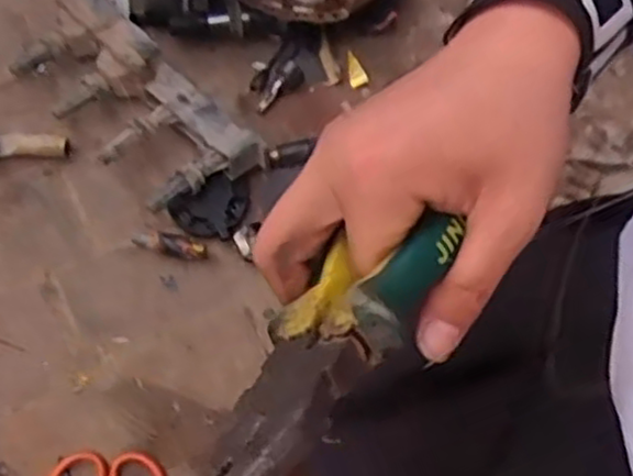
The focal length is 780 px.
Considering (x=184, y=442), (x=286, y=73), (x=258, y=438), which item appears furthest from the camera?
(x=286, y=73)

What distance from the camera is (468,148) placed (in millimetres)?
261

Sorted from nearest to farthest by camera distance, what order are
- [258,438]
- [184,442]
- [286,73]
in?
[258,438] → [184,442] → [286,73]

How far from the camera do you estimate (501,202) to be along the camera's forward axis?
263 millimetres

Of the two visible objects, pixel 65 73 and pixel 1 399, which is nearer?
pixel 1 399

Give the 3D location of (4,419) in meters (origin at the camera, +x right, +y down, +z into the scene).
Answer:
(-0.283, 0.165, 0.710)

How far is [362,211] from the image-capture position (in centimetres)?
26.0

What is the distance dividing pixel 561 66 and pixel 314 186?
0.326ft

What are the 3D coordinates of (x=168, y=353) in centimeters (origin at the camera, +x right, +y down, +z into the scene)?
(-14.3, 11.1, 75.3)

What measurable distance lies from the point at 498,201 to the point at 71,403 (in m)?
0.572

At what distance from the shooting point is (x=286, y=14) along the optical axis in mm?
874

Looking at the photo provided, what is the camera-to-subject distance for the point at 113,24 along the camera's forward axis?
2.767 feet

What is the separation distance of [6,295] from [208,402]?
0.741ft

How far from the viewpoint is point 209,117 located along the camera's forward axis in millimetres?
807

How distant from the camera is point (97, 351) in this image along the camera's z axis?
75.0 centimetres

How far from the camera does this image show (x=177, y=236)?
0.786m

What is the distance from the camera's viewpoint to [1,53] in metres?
0.872

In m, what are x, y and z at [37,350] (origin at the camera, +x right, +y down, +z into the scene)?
(-0.267, 0.107, 0.746)

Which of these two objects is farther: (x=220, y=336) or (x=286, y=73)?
(x=286, y=73)

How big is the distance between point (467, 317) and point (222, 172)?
0.560 m

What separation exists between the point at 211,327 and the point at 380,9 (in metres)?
0.411

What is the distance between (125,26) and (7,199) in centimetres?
22.6

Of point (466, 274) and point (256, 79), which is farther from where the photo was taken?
point (256, 79)
